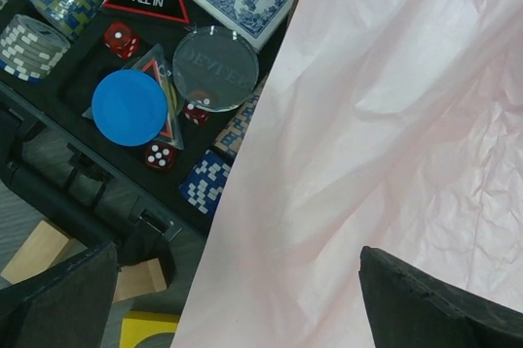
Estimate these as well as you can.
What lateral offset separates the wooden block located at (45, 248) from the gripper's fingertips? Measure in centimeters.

About 14.0 centimeters to the left, I think.

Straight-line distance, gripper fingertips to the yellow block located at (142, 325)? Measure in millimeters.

That's about 189 millimeters.

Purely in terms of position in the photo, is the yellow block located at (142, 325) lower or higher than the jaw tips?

In the photo, the yellow block located at (142, 325) appears lower than the jaw tips.

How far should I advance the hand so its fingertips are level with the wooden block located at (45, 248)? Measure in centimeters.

8.7 centimeters or so.

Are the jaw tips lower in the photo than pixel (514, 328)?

No.

